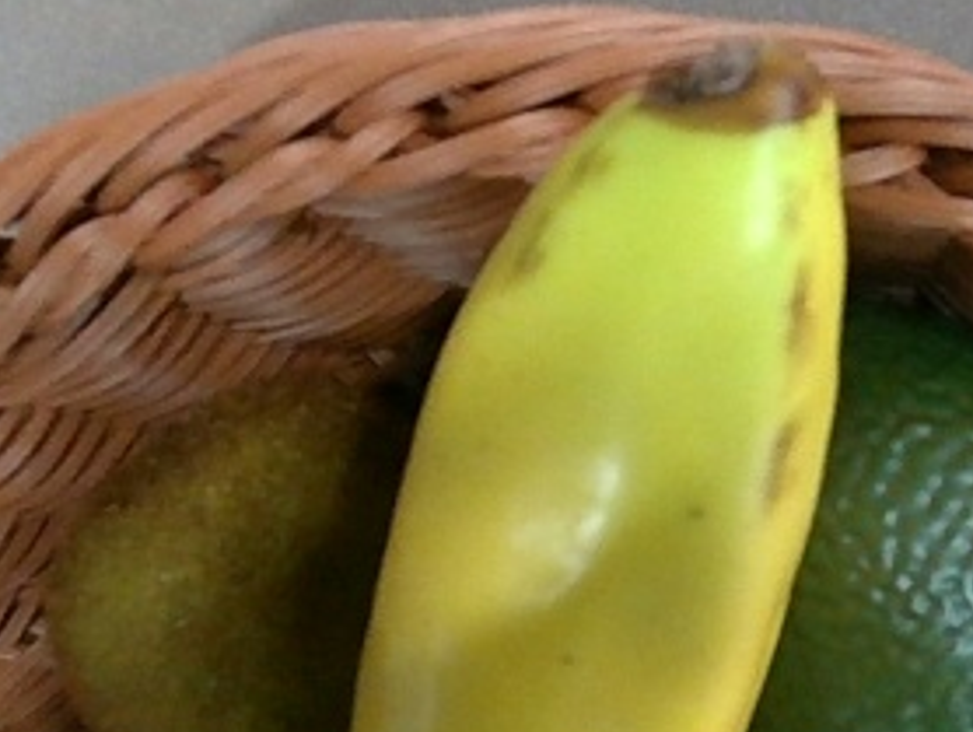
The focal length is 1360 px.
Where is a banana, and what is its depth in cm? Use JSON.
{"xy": [624, 422], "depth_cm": 10.4}
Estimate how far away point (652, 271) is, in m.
0.101
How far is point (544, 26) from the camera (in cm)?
12.4
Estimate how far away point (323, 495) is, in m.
0.155
